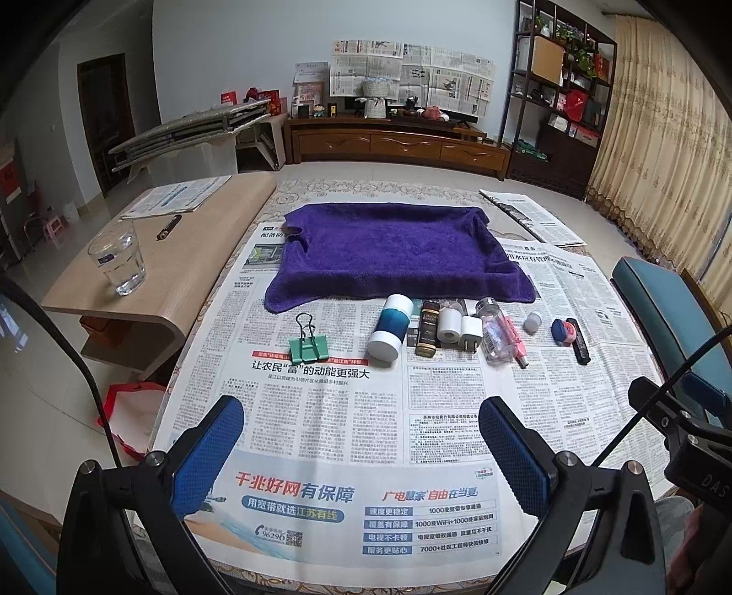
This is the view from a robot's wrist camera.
Does pixel x=302, y=516 fall at a range of less than 9.4 centimeters from the camera? -> No.
Find the distance between pixel x=543, y=374 and the camera. Tell me briefly. -> Relative to the camera, pixel x=543, y=374 sits at a depth of 29.5 centimeters.
I want to know how far pixel x=543, y=374 is from pixel x=302, y=516. Tell me briefly. -> distance from pixel x=543, y=374 to pixel x=302, y=516 is roughly 31.3 centimeters
Determine whether pixel x=354, y=439 is positioned at a distance of less than 10 centimeters from the camera. -> No.
How far away does pixel x=404, y=137 sit from the point where this was shot? Tell me briefly. -> Along the camera's viewing axis, pixel x=404, y=137 is 180.1 centimeters out.
Please determine whether pixel x=142, y=408 is closer to the camera than pixel x=247, y=547. -> No.
does pixel x=290, y=199 sit further than 100 centimeters away from the lens -> No.
What is the true 3D distance from pixel x=247, y=547 to pixel x=404, y=137? Tell me briefly. -> In the real scene, pixel x=247, y=547 and pixel x=404, y=137 are separated by 230.8 centimeters, point to point.
